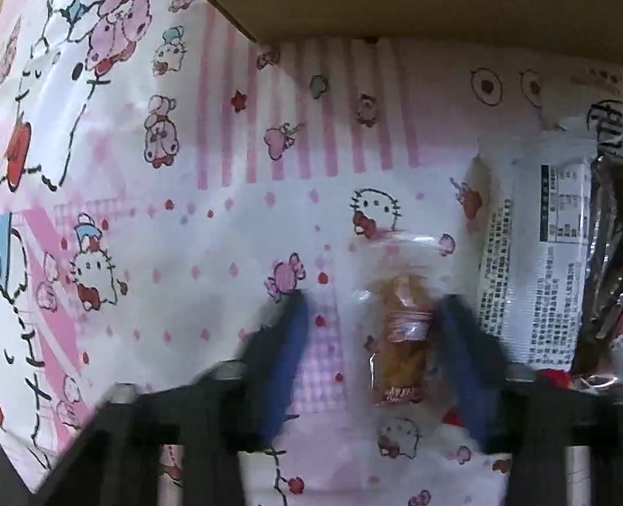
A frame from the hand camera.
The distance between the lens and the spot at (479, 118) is 122 mm.
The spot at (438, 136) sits 124 mm from the camera.
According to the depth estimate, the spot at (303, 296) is 122 mm from the camera.
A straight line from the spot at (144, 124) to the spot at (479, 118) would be 131 mm long.
